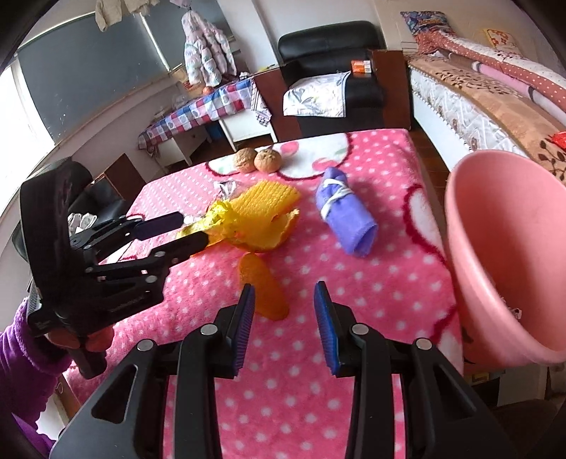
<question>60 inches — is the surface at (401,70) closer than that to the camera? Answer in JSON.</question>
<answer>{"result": true}</answer>
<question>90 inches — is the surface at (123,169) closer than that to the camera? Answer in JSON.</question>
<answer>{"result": true}</answer>
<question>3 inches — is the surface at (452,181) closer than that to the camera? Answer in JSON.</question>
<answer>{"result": false}</answer>
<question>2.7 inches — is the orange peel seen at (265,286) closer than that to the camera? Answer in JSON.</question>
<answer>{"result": false}</answer>
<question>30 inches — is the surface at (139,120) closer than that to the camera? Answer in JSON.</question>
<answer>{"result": false}</answer>
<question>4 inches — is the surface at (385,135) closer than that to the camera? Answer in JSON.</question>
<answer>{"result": false}</answer>
